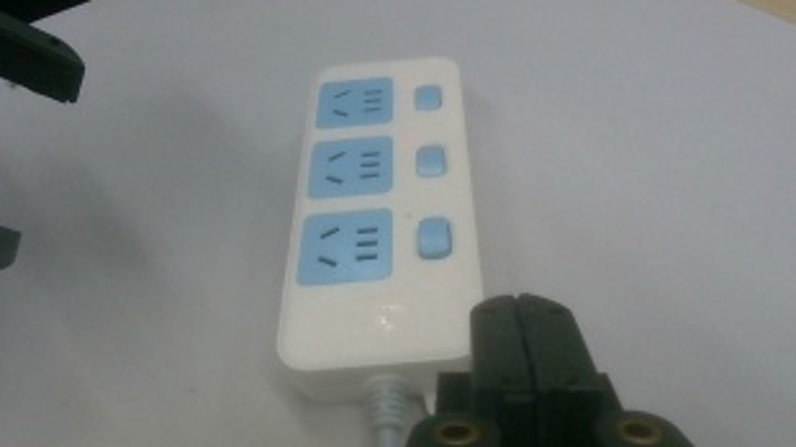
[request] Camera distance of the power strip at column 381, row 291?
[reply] 7.7 inches
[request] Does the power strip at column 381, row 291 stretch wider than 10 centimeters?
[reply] no
